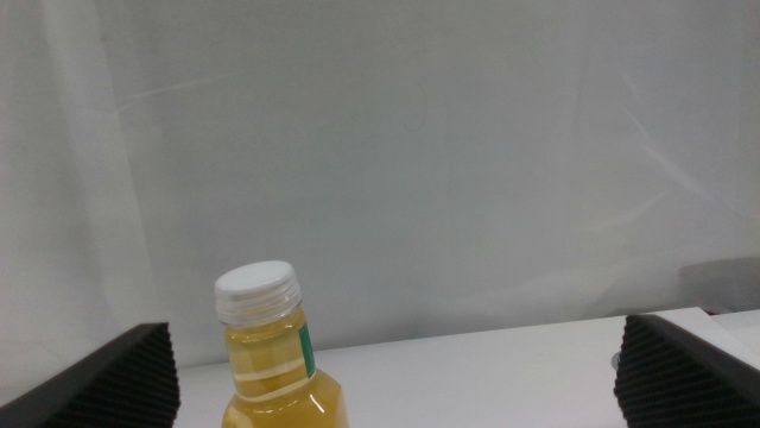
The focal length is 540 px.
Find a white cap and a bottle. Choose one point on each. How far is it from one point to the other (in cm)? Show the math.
White cap: pixel (257, 290), depth ≈ 23.9 cm
Bottle: pixel (289, 396), depth ≈ 24.8 cm
Offset in the image plane ≈ 5.2 cm
Depth offset = 24.8 - 23.9 = 0.9 cm
Distance = sqrt(offset in the image plane^2 + depth offset^2) = sqrt(5.2^2 + 0.9^2) = 5.3 cm
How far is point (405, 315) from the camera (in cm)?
60.8
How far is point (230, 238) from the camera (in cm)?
57.4
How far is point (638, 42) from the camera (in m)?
0.526
